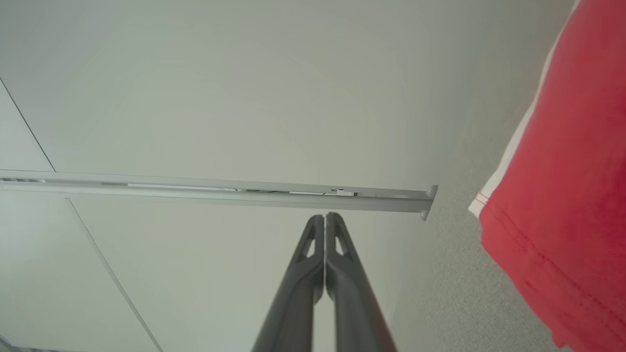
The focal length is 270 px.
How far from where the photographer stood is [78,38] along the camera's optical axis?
1.522ft

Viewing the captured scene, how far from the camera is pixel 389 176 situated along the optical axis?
2.028 feet

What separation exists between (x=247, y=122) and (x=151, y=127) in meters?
0.200

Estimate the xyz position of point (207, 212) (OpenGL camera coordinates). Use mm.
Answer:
(-265, -92, -678)

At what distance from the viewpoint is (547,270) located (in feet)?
0.378

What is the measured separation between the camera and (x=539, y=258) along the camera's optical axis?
12.0 cm

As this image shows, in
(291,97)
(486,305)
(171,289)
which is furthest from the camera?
(171,289)

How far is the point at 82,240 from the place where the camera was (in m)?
0.754

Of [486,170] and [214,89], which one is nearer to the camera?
[486,170]

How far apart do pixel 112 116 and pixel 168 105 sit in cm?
12.5

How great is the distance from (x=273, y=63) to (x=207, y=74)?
0.126 metres

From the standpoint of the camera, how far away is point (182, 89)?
513 millimetres

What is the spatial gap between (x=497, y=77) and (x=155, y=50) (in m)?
0.531

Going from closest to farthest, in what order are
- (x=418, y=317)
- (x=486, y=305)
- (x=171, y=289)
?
(x=486, y=305)
(x=418, y=317)
(x=171, y=289)

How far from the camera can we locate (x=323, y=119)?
21.55 inches

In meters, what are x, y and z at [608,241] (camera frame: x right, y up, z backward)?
(0.111, -0.025, -0.091)

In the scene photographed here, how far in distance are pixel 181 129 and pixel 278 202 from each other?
0.259 metres

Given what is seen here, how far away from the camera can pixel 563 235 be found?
0.109m

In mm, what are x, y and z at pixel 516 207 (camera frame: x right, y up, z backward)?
(113, -18, -142)

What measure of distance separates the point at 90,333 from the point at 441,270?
137.6 cm

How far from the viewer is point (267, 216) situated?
2.234 feet

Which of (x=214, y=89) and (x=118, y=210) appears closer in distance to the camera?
(x=214, y=89)
